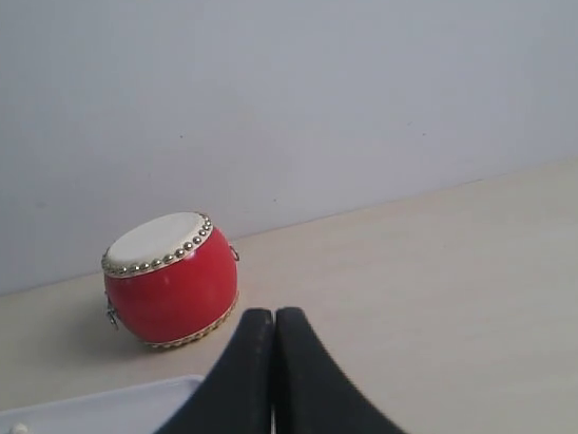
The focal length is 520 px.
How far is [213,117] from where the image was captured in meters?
0.64

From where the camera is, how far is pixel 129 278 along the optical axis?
1.593ft

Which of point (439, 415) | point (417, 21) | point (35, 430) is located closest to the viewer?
point (439, 415)

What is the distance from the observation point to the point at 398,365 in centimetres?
41.2

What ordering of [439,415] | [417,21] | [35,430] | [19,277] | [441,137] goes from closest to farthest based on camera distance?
[439,415] → [35,430] → [417,21] → [441,137] → [19,277]

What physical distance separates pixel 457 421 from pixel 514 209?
0.29 metres

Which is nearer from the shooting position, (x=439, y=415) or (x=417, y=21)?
(x=439, y=415)

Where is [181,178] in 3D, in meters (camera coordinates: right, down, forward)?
(-0.141, -0.050, 0.679)

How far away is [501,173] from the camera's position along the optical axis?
652 millimetres

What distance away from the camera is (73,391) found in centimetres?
50.8

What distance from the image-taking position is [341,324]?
18.80 inches

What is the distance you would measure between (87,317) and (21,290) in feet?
0.68

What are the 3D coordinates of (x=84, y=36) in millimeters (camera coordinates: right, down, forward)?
(-240, -212, 602)

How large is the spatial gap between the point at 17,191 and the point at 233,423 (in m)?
0.73

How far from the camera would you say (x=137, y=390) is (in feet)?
1.56

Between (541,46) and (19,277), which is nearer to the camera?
(541,46)

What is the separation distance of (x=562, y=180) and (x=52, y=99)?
61.1 centimetres

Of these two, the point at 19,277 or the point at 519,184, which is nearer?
the point at 519,184

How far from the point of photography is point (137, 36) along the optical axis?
1.965 feet

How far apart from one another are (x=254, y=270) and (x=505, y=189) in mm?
306

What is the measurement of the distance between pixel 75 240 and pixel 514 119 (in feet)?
1.95

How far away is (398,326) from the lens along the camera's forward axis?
17.86 inches

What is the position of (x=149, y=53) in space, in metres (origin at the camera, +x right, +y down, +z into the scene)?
(-0.165, -0.194, 0.607)
